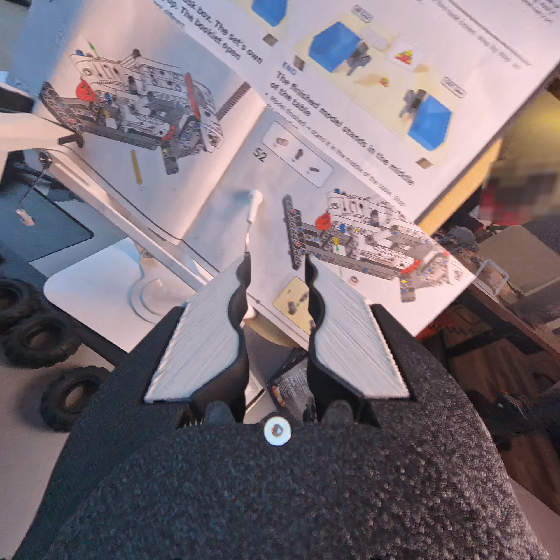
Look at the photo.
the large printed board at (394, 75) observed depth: 15.1 cm
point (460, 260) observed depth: 135.0 cm
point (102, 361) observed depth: 26.1 cm
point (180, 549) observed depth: 3.7 cm
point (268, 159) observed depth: 16.9 cm
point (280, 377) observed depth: 30.8 cm
